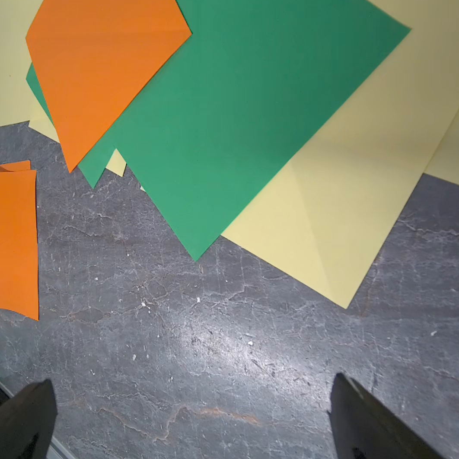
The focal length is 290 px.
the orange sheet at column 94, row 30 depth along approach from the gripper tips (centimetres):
29.7
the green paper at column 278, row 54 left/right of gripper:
right
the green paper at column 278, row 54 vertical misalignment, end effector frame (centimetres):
10.6 up
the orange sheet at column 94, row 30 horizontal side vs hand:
left
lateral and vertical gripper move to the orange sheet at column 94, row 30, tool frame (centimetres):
9.9 to the left, then 13.6 up
